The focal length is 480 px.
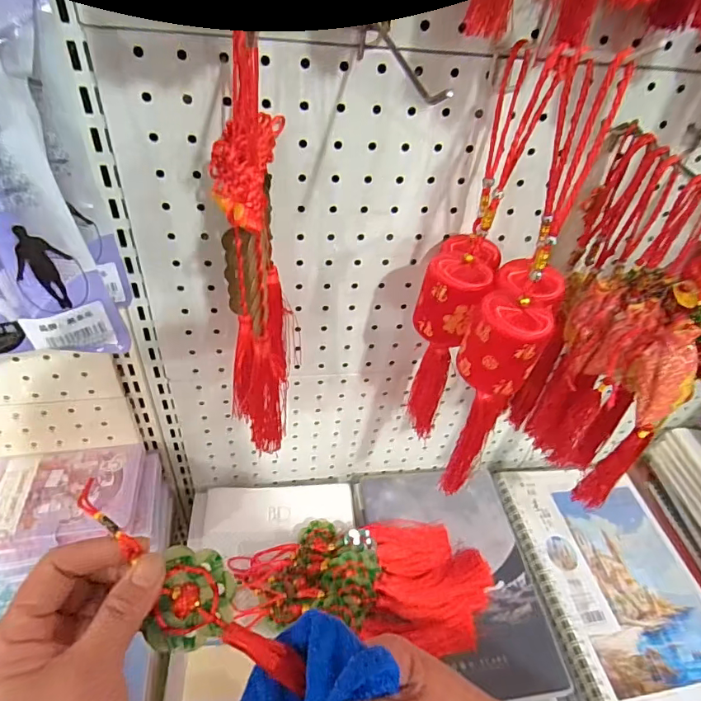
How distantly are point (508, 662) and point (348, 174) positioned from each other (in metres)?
0.499

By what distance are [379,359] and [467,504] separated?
25.2 centimetres

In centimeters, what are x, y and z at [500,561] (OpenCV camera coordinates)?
(17.6, 24.8, 57.0)

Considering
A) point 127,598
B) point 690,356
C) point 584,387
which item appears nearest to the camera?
point 127,598

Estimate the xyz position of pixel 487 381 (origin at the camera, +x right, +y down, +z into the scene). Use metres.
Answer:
(0.092, 0.021, 0.323)

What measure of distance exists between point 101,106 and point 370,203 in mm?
193

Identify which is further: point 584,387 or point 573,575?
point 573,575

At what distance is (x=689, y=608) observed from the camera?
1.896ft

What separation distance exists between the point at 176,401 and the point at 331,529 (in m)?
0.228

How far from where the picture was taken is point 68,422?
495 mm

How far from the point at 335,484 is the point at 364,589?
150 millimetres

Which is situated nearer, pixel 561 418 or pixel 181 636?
pixel 181 636

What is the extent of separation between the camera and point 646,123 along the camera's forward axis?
0.364 metres

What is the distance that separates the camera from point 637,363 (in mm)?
341

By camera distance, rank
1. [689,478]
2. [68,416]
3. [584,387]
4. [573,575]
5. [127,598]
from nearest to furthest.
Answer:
[127,598]
[584,387]
[68,416]
[573,575]
[689,478]

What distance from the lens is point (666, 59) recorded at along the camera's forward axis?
33.9 cm

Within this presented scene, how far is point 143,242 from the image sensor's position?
37.7 cm

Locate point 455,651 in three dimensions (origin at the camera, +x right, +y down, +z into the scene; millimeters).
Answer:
(108, 309, 498)

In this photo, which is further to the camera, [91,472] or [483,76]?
[91,472]

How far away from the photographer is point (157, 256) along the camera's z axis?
1.262 feet

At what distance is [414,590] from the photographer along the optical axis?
51.8 centimetres

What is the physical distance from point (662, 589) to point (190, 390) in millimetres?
607

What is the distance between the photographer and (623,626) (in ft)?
1.803
